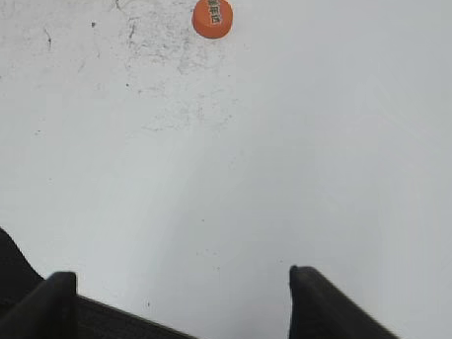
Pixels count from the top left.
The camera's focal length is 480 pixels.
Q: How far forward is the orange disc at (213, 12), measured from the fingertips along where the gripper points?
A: Projected onto the approach axis, the distance from the fingertips to the orange disc at (213, 12) comes to 28.0 centimeters.
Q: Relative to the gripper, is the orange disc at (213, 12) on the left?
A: no
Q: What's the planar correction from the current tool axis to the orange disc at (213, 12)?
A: To center the orange disc at (213, 12) on the tool axis, the gripper moves 2.6 centimeters right and 5.6 centimeters up.
